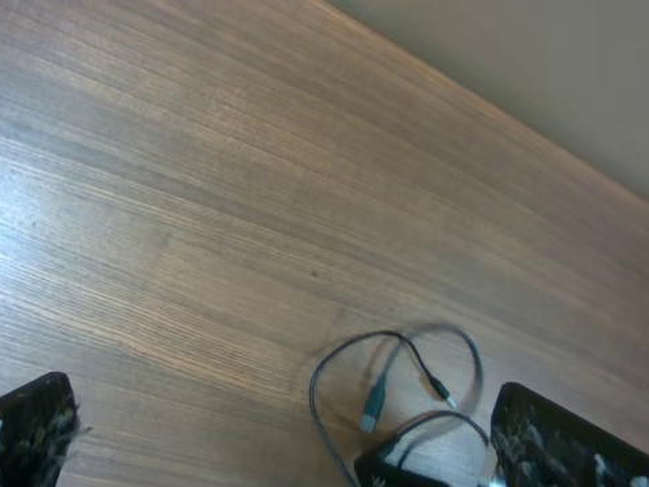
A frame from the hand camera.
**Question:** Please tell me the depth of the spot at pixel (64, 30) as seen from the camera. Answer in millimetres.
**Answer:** about 345 millimetres

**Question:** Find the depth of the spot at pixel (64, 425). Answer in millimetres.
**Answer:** about 87 millimetres

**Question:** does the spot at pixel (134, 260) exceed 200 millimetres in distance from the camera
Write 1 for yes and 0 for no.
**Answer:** 1

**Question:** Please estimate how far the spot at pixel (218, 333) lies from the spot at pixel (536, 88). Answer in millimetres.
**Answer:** about 423 millimetres

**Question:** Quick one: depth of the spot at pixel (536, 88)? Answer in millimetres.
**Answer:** about 494 millimetres

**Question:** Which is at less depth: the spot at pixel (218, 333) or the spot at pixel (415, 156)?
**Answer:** the spot at pixel (218, 333)

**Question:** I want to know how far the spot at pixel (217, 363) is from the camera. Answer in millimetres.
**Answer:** about 361 millimetres

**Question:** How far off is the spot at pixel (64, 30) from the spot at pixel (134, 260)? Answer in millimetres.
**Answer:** about 200 millimetres

